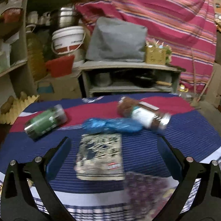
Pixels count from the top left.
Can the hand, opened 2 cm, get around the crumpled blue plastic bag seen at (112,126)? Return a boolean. False
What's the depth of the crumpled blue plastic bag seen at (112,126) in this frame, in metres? Approximately 0.228 m.
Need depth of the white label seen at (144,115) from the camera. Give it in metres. Approximately 0.245 m.
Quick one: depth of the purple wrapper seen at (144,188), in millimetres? Approximately 134 mm.
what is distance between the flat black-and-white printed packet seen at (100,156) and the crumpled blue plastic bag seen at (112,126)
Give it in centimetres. Approximately 7.1 cm.
